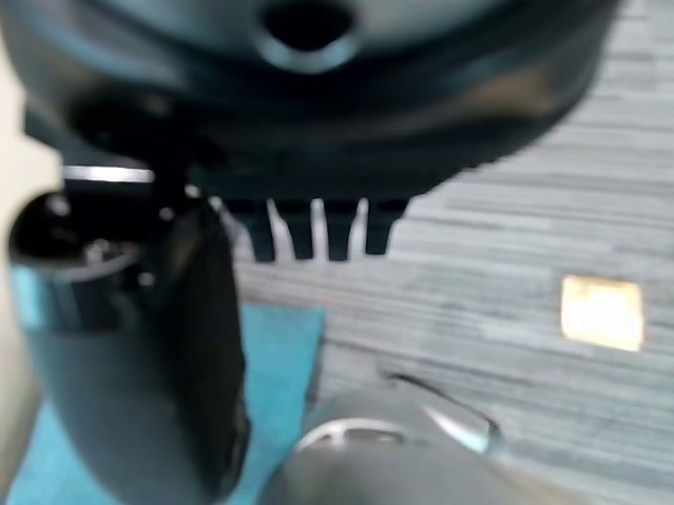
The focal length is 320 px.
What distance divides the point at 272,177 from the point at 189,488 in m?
0.113

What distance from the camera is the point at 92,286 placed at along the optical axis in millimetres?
68

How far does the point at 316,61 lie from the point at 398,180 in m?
0.031

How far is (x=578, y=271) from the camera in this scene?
1.856 ft

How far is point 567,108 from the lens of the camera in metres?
0.061

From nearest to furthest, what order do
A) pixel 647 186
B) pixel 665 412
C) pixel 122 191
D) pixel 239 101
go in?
pixel 239 101, pixel 122 191, pixel 665 412, pixel 647 186

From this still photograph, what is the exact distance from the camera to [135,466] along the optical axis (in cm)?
9.2

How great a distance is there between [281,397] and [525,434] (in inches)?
15.50

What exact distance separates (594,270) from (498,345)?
0.708 ft

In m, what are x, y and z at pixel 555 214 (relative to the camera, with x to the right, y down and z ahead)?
(0.415, -0.072, 0.610)

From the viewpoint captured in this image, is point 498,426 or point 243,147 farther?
point 498,426

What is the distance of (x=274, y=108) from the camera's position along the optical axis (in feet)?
0.177

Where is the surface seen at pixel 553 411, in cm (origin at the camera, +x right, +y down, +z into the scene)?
(34.4, 25.4, 49.9)

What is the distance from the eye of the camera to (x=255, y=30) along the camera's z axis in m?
0.048

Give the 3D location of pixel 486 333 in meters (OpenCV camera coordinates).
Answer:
(0.265, 0.144, 0.559)

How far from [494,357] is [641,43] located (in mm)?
766

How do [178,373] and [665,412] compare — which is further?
[665,412]

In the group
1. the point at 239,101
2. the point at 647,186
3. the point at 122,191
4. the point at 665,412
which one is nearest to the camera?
the point at 239,101

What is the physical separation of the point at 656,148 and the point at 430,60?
842mm

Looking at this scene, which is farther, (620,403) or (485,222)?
(485,222)

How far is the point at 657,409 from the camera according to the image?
1.545 feet

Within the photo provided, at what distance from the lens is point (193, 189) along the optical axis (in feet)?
0.282

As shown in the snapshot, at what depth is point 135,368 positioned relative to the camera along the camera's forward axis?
78 mm
